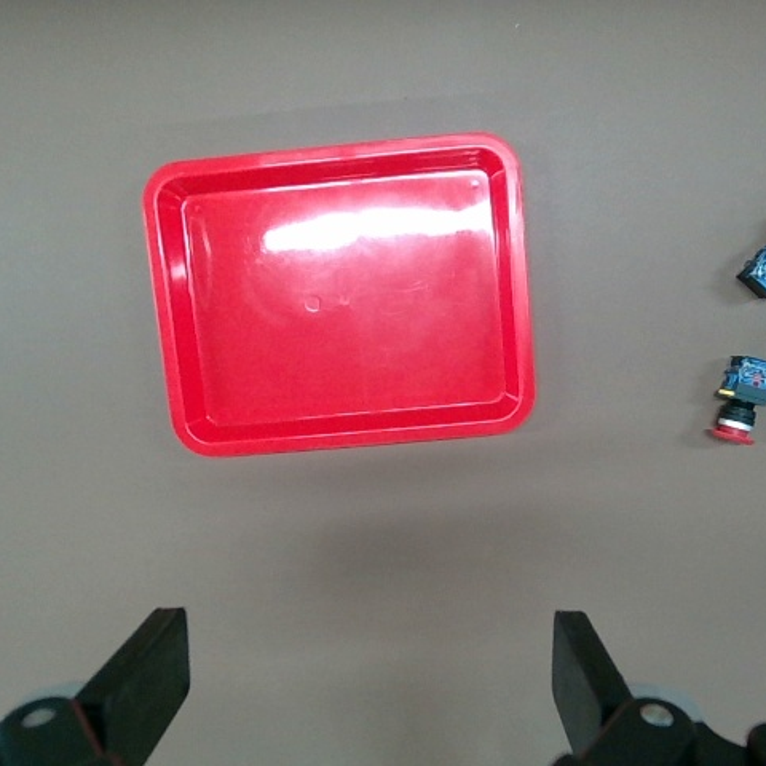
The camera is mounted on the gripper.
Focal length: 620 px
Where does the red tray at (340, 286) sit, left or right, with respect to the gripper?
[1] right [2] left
2
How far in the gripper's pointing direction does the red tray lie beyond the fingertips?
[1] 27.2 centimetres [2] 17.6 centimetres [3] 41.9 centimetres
3
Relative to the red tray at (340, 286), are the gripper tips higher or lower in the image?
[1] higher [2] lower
2
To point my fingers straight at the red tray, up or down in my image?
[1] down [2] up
2
